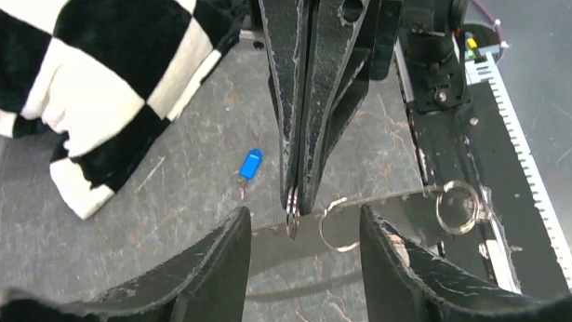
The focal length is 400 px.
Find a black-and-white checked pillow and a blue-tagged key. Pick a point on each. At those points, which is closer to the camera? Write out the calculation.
Black-and-white checked pillow: pixel (62, 42), depth: about 51.6 cm
Blue-tagged key: pixel (254, 157), depth: about 57.5 cm
Compare the depths: 51.6 < 57.5
Closer to the camera: black-and-white checked pillow
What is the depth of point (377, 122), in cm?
55.8
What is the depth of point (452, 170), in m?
0.497
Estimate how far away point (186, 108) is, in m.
0.659
